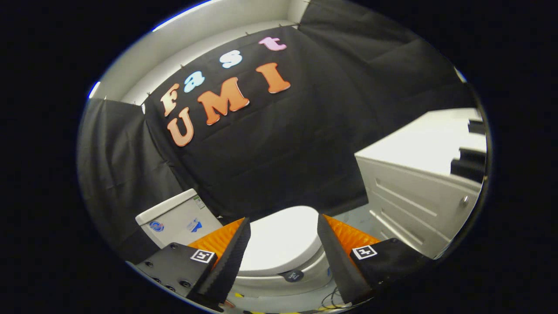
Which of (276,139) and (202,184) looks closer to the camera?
(276,139)

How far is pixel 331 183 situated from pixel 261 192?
59.1 centimetres

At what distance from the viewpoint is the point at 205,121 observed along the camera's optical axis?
1.059 metres

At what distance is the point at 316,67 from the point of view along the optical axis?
87.5 centimetres

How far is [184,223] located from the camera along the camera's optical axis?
420mm

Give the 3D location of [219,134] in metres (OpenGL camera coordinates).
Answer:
(-0.534, 0.275, -1.080)

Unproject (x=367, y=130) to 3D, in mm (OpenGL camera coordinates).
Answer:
(666, 299, -968)

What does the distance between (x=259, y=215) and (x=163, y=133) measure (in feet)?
4.844

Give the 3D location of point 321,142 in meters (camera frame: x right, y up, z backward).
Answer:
(0.288, 0.177, -1.031)

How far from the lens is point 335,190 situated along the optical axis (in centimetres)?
111.5

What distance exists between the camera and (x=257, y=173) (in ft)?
3.716

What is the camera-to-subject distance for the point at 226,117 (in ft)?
3.405

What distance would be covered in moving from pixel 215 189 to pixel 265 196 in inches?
19.45

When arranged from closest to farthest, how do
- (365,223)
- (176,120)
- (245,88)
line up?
1. (365,223)
2. (245,88)
3. (176,120)

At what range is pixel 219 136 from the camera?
1084 mm

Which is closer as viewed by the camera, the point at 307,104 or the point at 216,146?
the point at 307,104

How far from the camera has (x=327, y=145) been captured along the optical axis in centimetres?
103.3

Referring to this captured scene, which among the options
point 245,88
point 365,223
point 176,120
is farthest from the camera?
point 176,120

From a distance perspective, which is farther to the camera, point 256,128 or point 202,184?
point 202,184

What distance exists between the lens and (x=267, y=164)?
1.106 m

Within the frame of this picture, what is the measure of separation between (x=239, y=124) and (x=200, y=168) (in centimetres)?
61.4

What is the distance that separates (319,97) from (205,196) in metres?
1.485

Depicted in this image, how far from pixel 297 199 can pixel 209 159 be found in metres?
0.860
